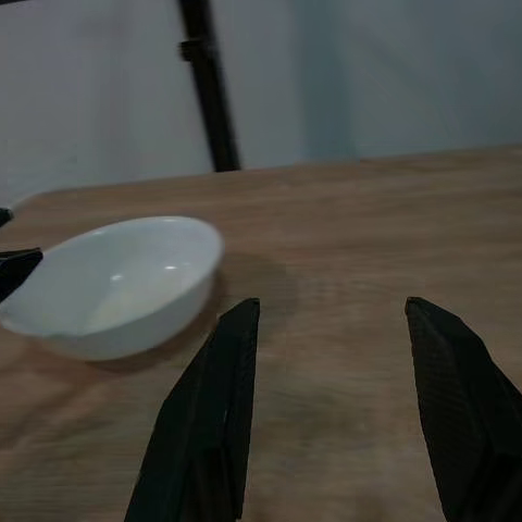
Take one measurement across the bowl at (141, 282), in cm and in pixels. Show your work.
True size ≈ 12.7 cm
Edges: (6, 328), (220, 256)
Size in pixels = √((220 − 6)² + (328 − 256)²) = 226 px
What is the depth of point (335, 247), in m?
0.35
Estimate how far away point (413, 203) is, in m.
0.40
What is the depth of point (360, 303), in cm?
27.6
